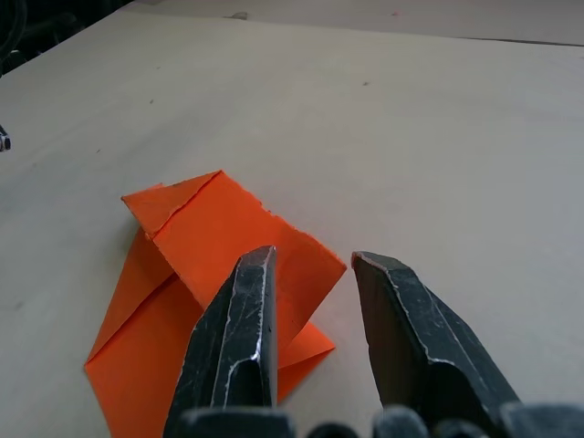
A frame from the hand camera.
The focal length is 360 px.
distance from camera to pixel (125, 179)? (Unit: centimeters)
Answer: Roughly 23.4 centimetres
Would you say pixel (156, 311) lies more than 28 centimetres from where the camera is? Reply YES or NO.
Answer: NO
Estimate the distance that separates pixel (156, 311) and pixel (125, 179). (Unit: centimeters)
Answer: Roughly 11.7 centimetres
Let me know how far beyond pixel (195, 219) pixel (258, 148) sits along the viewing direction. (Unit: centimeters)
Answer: Roughly 7.2 centimetres
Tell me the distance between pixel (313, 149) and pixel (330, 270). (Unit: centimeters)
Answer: Roughly 10.0 centimetres
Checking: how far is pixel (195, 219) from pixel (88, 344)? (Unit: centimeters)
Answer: Roughly 8.4 centimetres
